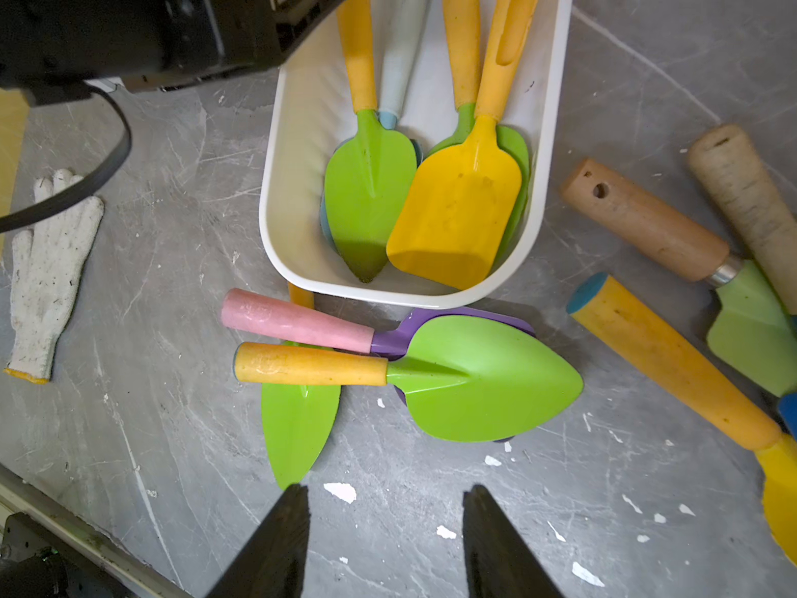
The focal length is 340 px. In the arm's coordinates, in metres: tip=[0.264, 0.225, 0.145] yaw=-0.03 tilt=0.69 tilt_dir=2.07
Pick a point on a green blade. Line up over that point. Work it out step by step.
Green blade: at (479, 376)
Going straight down, the gripper lands at: (456, 421)
Gap right in the picture ≈ 0.013 m
Gap up in the picture ≈ 0.025 m
Picture right, in the arm's axes = (cos(yaw), sin(yaw)) = (cos(-0.03), sin(-0.03)) = (1.000, -0.030)
Picture up, in the arm's axes = (-sin(yaw), cos(yaw)) = (0.030, 1.000)
Move = gap right × picture right + gap up × picture up = 0.013 × (1.000, -0.030) + 0.025 × (0.030, 1.000) = (0.014, 0.025) m
Goal = tip + move = (0.264, 0.225) + (0.014, 0.025) = (0.278, 0.250) m
Length of the move = √(0.014² + 0.025²) = 0.029 m
Lined up before moving (within 0.02 m)? 0.029 ≥ 0.02, so no
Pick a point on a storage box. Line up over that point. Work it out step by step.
Storage box: at (313, 124)
Going straight down, the gripper lands at: (456, 421)
Gap right in the picture ≈ -0.089 m
Gap up in the picture ≈ 0.185 m
Picture right, in the arm's axes = (cos(yaw), sin(yaw)) = (cos(-0.03), sin(-0.03)) = (1.000, -0.030)
Picture up, in the arm's axes = (-sin(yaw), cos(yaw)) = (0.030, 1.000)
Move = gap right × picture right + gap up × picture up = -0.089 × (1.000, -0.030) + 0.185 × (0.030, 1.000) = (-0.083, 0.188) m
Goal = tip + move = (0.264, 0.225) + (-0.083, 0.188) = (0.181, 0.413) m
Length of the move = √((-0.083)² + 0.188²) = 0.206 m
Lined up before moving (within 0.02 m)? 0.206 ≥ 0.02, so no
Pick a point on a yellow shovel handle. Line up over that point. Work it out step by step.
Yellow shovel handle: at (493, 98)
Going straight down, the gripper lands at: (456, 421)
Gap right in the picture ≈ 0.029 m
Gap up in the picture ≈ 0.182 m
Picture right, in the arm's axes = (cos(yaw), sin(yaw)) = (cos(-0.03), sin(-0.03)) = (1.000, -0.030)
Picture up, in the arm's axes = (-sin(yaw), cos(yaw)) = (0.030, 1.000)
Move = gap right × picture right + gap up × picture up = 0.029 × (1.000, -0.030) + 0.182 × (0.030, 1.000) = (0.034, 0.181) m
Goal = tip + move = (0.264, 0.225) + (0.034, 0.181) = (0.298, 0.406) m
Length of the move = √(0.034² + 0.181²) = 0.184 m
Lined up before moving (within 0.02 m)? 0.184 ≥ 0.02, so no
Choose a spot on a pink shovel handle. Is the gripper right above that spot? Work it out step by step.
Pink shovel handle: at (252, 313)
Going straight down, the gripper lands at: (456, 421)
Gap right in the picture ≈ -0.125 m
Gap up in the picture ≈ 0.062 m
Picture right, in the arm's axes = (cos(yaw), sin(yaw)) = (cos(-0.03), sin(-0.03)) = (1.000, -0.030)
Picture up, in the arm's axes = (-sin(yaw), cos(yaw)) = (0.030, 1.000)
Move = gap right × picture right + gap up × picture up = -0.125 × (1.000, -0.030) + 0.062 × (0.030, 1.000) = (-0.123, 0.066) m
Goal = tip + move = (0.264, 0.225) + (-0.123, 0.066) = (0.141, 0.291) m
Length of the move = √((-0.123)² + 0.066²) = 0.140 m
Lined up (within 0.02 m)? 0.140 ≥ 0.02, so no
